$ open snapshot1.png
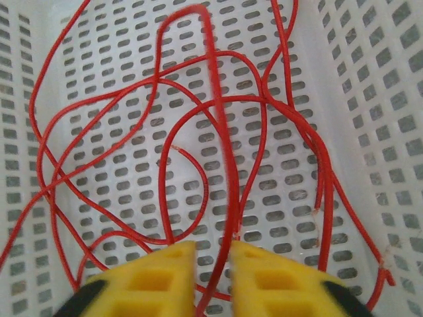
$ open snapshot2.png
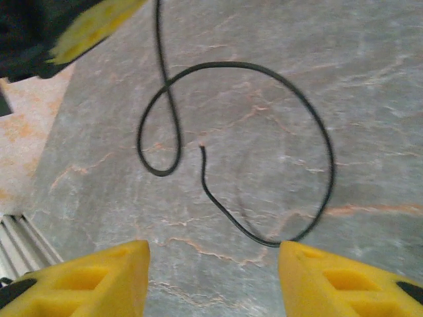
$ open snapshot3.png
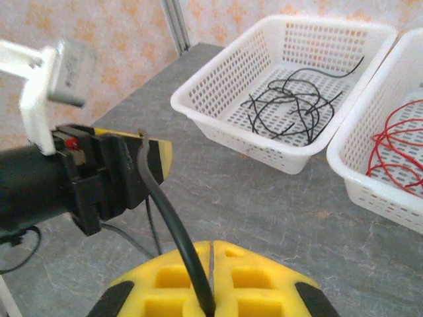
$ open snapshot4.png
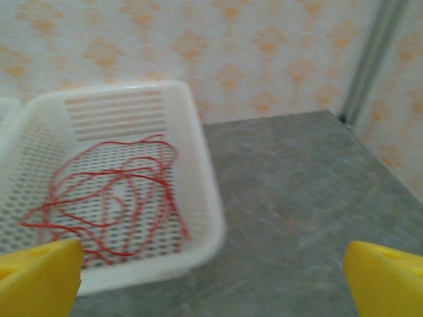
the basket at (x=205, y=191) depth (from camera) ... 11 inches
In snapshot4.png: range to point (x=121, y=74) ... 18 inches
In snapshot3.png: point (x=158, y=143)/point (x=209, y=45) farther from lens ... point (x=209, y=45)
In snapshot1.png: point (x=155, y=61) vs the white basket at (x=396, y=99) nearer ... the white basket at (x=396, y=99)
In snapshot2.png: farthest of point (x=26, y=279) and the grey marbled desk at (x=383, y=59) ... the grey marbled desk at (x=383, y=59)
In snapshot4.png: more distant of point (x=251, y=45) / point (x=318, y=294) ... point (x=251, y=45)
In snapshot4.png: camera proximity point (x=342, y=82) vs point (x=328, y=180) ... point (x=328, y=180)
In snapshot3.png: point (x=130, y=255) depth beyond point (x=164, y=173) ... 6 inches
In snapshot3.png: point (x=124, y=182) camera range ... 8 inches
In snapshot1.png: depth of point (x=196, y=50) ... 7 inches
